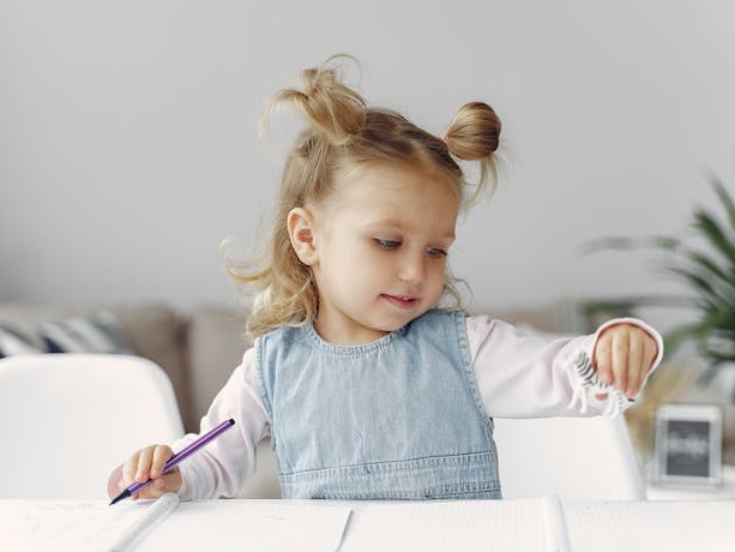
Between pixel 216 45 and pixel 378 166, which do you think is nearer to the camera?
pixel 378 166

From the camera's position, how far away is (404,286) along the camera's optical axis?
1019mm

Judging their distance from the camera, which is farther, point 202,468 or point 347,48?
point 347,48

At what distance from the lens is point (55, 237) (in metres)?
3.58

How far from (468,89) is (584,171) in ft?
1.54

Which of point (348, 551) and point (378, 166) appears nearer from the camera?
point (348, 551)

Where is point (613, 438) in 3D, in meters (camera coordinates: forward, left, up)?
(1.24, -0.29, -0.19)

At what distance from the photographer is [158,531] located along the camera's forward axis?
0.79 meters

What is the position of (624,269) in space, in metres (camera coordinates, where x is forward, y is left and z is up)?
(3.50, -0.85, 0.02)

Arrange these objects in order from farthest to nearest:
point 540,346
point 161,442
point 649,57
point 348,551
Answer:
point 649,57 > point 161,442 > point 540,346 > point 348,551

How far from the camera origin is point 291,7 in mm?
3508

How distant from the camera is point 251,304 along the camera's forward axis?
1.21m

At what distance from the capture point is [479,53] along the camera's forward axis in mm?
3478

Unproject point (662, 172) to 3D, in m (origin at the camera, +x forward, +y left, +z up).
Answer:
(3.45, -0.96, 0.34)

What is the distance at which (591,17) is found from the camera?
3.44 metres

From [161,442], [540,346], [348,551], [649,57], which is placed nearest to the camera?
[348,551]

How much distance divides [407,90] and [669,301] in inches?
42.2

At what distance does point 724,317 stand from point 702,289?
0.20 m

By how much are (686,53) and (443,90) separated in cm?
80

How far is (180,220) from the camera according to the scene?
3558 mm

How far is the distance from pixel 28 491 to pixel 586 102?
8.43 feet

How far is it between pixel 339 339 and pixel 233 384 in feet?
0.42

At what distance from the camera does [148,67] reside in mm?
3538
